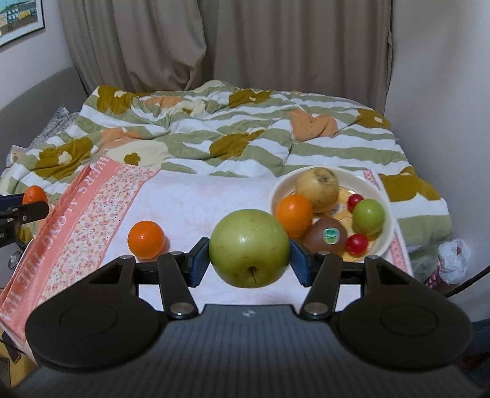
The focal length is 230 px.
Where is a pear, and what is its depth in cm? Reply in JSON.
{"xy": [318, 185], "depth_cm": 32.1}
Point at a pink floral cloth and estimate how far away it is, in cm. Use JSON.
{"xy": [86, 220], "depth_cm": 36.1}
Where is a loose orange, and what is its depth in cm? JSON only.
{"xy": [145, 239], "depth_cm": 29.0}
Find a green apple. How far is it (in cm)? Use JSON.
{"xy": [250, 247], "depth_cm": 11.9}
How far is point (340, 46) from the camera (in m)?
1.102
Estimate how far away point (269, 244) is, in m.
0.121
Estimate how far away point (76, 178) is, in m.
0.415
